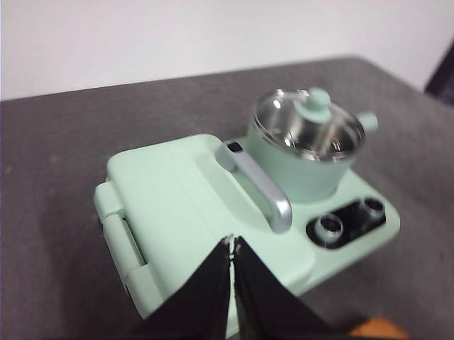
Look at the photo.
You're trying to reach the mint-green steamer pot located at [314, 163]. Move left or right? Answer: Confirmed: right.
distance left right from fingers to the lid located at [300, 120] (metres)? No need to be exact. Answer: Approximately 0.09 metres to the right.
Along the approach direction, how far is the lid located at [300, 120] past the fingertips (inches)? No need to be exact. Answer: Close to 13 inches.
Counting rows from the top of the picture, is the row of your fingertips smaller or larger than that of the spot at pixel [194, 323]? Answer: The row number is smaller for the fingertips.
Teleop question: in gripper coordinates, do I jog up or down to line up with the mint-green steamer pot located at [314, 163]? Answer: Go down.
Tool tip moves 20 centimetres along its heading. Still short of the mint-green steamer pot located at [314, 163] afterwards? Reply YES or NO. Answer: YES.
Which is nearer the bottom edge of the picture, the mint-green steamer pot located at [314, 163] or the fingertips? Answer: The fingertips are closer to the bottom edge than the mint-green steamer pot located at [314, 163].
